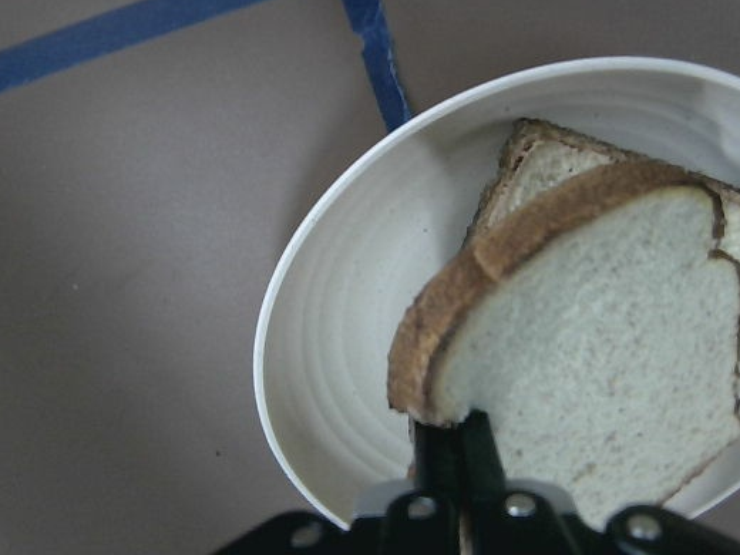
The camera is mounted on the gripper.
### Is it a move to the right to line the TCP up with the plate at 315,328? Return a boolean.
false

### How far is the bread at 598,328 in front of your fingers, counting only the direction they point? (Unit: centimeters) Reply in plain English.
Ignoring sideways offset, the bread at 598,328 is ahead of the fingertips along the approach axis by 1.7cm.

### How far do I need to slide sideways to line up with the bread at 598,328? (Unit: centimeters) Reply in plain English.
The left-right offset of the bread at 598,328 with respect to the end effector is 4.0cm to the right.

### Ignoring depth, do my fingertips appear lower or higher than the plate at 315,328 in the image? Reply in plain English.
The fingertips are lower in the image.

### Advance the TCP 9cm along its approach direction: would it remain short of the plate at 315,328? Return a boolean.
false

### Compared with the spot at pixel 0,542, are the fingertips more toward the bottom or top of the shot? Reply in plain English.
The fingertips are nearer the top of the shot than the spot at pixel 0,542.

